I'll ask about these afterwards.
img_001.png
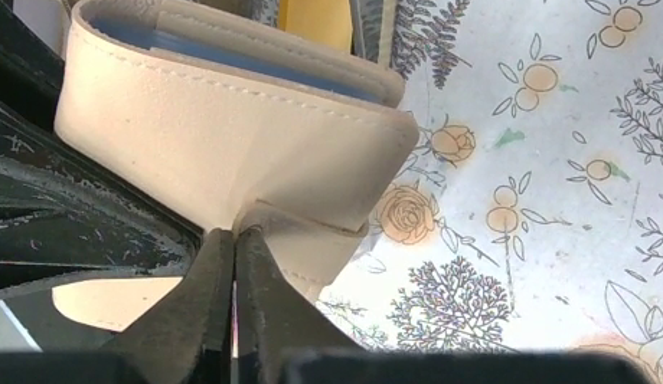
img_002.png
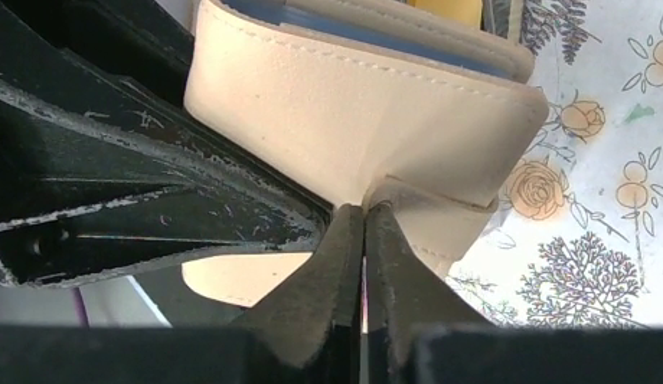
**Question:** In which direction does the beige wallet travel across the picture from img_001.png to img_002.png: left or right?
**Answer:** right

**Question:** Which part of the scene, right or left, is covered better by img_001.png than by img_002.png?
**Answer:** right

